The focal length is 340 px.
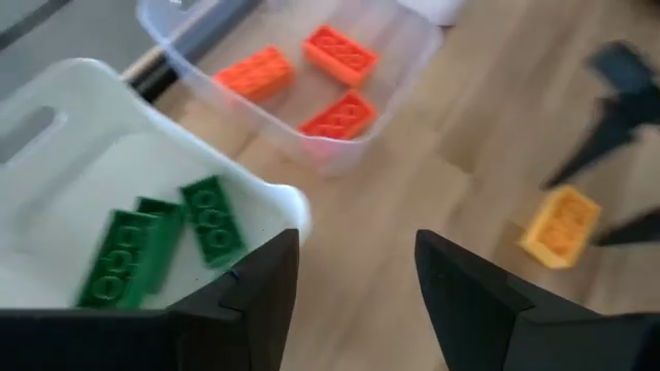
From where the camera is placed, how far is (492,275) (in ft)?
0.241

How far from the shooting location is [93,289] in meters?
0.204

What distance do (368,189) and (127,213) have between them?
183 millimetres

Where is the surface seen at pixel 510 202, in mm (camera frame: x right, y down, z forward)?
(160, 12, 297)

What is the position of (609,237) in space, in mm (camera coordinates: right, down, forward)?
(222, 39, 264)

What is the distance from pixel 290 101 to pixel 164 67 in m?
0.118

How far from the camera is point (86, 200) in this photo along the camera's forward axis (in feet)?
0.865

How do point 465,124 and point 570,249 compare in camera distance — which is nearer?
point 570,249

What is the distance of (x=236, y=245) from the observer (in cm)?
24.2

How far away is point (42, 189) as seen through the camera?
9.91 inches

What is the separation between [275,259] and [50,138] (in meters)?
0.247

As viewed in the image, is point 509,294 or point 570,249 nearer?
point 509,294

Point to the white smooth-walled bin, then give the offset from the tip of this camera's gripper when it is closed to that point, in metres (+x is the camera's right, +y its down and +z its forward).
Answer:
(93, 155), offset (-0.207, -0.047, 0.162)

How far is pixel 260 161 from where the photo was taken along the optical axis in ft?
0.961

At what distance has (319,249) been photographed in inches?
10.59

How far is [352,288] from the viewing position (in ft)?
0.854

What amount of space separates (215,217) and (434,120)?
0.219 metres

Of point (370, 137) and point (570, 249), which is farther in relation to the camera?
point (570, 249)
